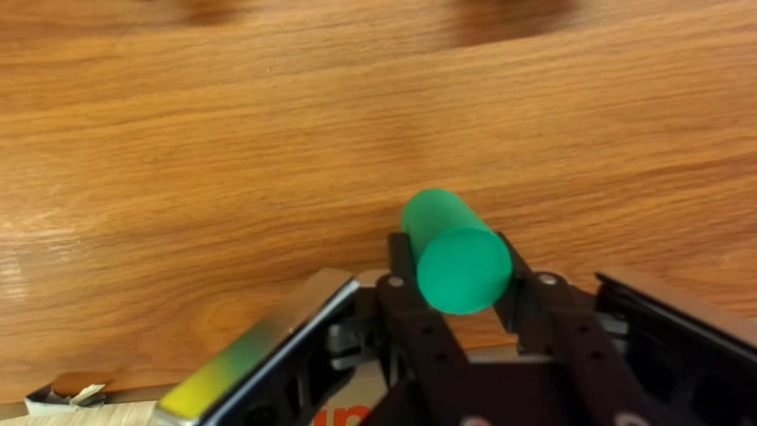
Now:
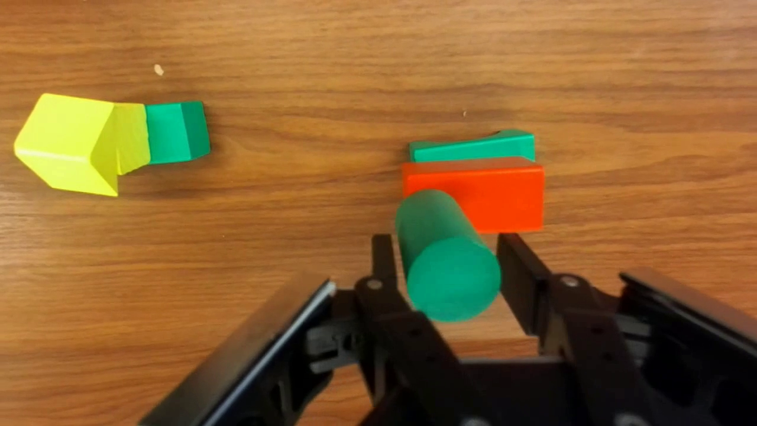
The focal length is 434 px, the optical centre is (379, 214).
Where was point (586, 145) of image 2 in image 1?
out of view
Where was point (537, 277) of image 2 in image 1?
on the gripper
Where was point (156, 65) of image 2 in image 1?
out of view
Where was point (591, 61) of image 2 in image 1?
out of view
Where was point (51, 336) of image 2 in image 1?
[75, 222]
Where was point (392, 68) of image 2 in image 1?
out of view
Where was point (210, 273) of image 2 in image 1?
[257, 121]
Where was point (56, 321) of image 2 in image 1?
[80, 202]
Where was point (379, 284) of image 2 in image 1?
on the gripper
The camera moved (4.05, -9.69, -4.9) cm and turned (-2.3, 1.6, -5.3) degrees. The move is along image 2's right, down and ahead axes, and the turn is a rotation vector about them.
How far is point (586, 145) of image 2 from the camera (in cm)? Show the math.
Same point in image 1: out of view, so can't triangulate
Depth ≈ 24.3 cm
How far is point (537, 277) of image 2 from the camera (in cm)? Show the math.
Same point in image 1: it moves with the camera, so can't triangulate
Depth ≈ 12.6 cm
